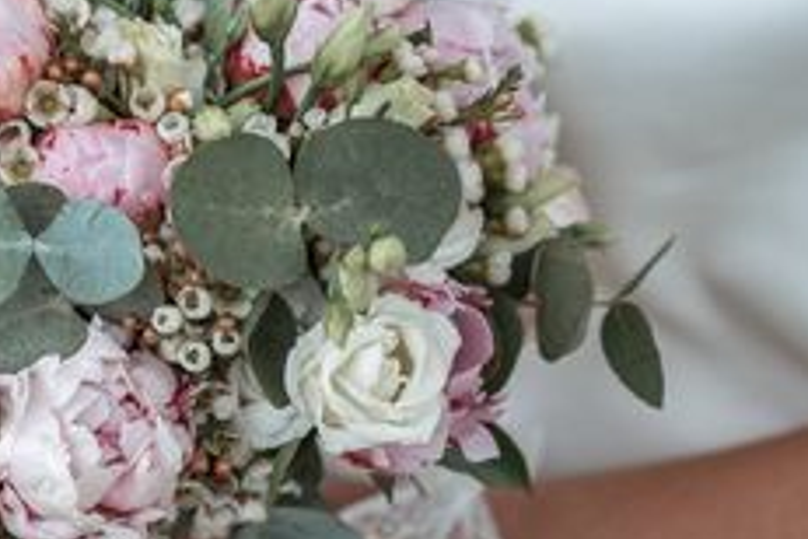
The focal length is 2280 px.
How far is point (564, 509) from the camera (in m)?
0.88
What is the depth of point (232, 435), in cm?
68.7
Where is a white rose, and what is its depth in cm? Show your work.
Pixel: (376, 376)
Endpoints: (299, 411), (459, 337)
Apparent size = √((459 − 299)² + (411 − 337)²) = 176 px
Physical size ≈ 4.9 cm
Depth = focal length × physical size / apparent size = 2280 × 4.9 / 176 = 63.5 cm
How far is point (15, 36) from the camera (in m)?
0.65
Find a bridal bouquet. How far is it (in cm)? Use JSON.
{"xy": [124, 239], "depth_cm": 62.3}
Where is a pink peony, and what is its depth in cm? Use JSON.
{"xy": [89, 449], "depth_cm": 62.9}
